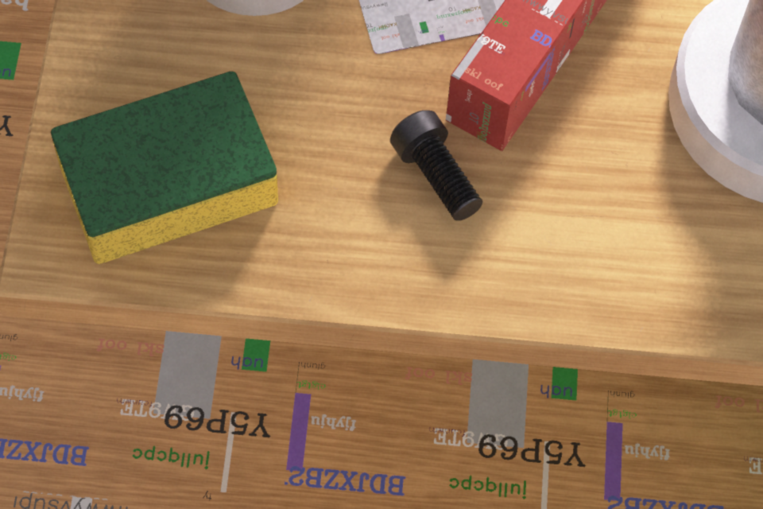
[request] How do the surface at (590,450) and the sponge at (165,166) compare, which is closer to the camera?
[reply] The sponge at (165,166)
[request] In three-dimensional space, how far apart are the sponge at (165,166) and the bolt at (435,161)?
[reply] ~0.150 m
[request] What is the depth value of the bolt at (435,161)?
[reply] ~1.020 m
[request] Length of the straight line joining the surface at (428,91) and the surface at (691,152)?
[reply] ~0.156 m
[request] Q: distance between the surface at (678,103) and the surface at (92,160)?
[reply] ~0.332 m
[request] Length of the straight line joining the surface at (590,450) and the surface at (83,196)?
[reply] ~0.848 m
